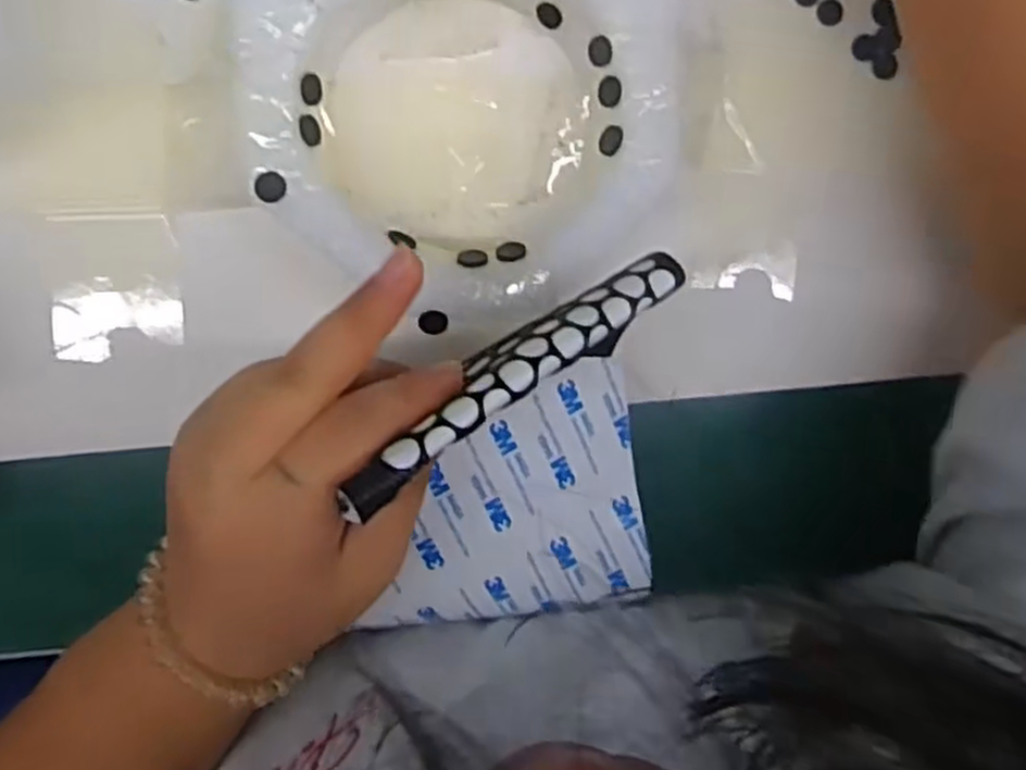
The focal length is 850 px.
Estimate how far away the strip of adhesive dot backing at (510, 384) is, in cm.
23.6
